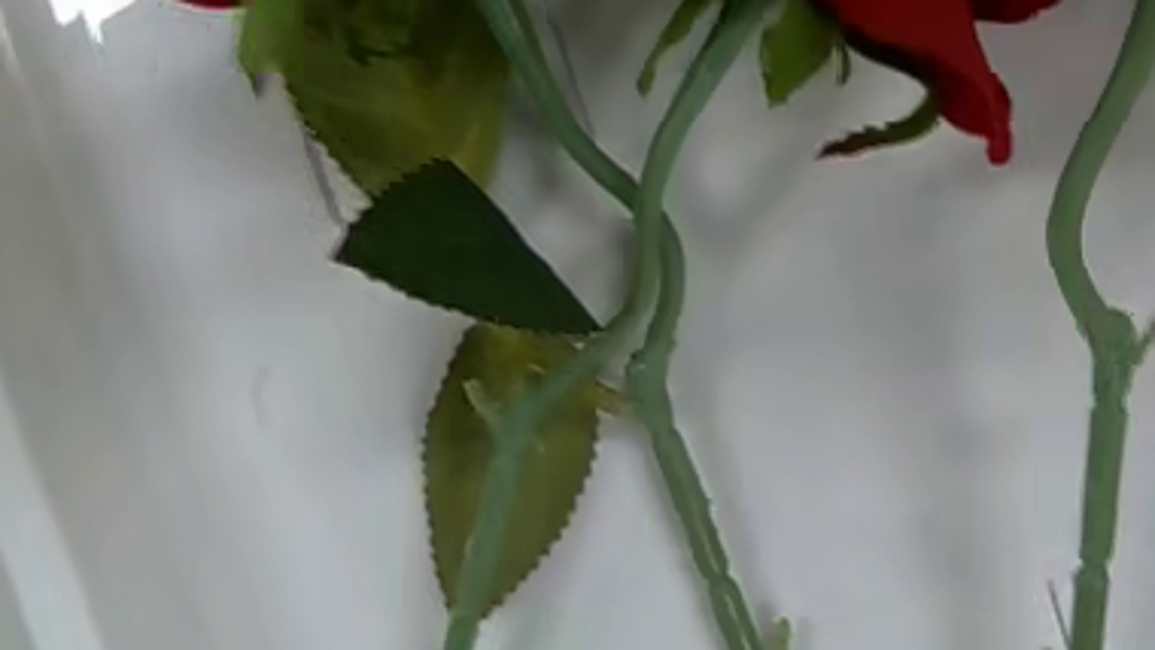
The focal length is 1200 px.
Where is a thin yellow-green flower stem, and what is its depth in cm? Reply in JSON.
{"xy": [1117, 347], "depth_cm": 21.4}
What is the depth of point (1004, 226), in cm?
21.5
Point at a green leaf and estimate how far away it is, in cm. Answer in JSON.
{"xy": [442, 238], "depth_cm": 17.4}
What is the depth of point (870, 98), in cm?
21.4
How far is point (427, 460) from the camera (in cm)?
22.1
